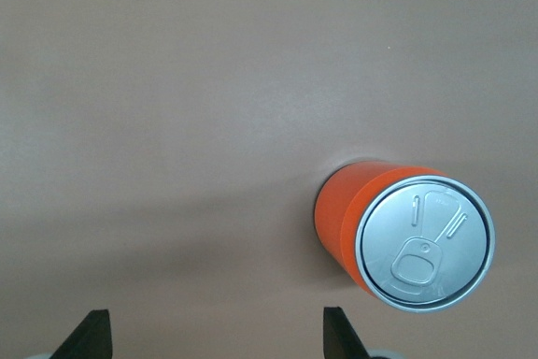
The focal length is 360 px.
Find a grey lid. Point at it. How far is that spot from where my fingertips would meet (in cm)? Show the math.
Where the fingertips would meet: at (217, 313), depth ≈ 16.4 cm
Grey lid: at (424, 246), depth ≈ 42.1 cm
Ahead = object depth − fingertip depth = 42.1 − 16.4 = 25.7 cm
Right of the fingertips ≈ 22.5 cm
Down from the fingertips ≈ 1.6 cm
Distance = √(ahead² + right² + down²) = √(25.7² + 22.5² + 1.6²) = 34.2 cm
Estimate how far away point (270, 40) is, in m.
0.599
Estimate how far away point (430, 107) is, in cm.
60.8
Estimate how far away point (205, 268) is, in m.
0.639
